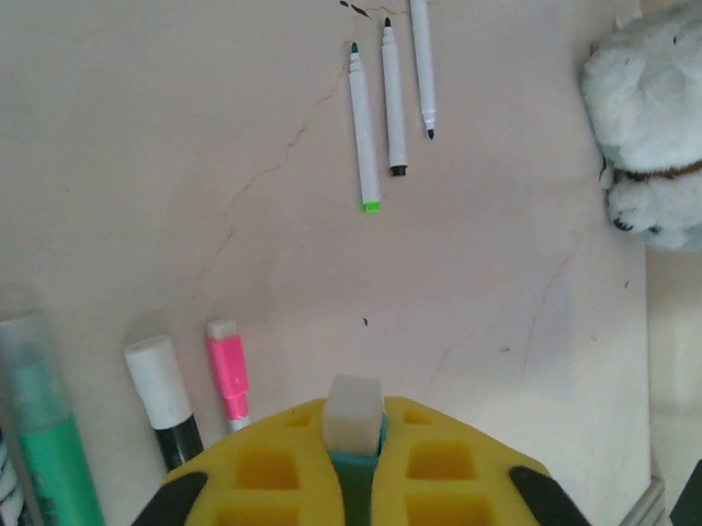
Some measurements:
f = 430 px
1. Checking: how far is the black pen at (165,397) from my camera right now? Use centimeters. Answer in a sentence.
The black pen at (165,397) is at a depth of 16 cm.
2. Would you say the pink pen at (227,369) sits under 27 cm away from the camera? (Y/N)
Y.
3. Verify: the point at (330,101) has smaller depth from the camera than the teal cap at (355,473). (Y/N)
N.
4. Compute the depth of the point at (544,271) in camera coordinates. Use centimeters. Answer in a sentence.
The distance from the camera to the point at (544,271) is 37 cm.
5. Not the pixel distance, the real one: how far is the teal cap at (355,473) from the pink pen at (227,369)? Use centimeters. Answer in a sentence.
The 3D distance between the teal cap at (355,473) and the pink pen at (227,369) comes to 11 cm.
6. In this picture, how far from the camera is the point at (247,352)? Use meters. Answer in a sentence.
The point at (247,352) sits 0.19 m from the camera.
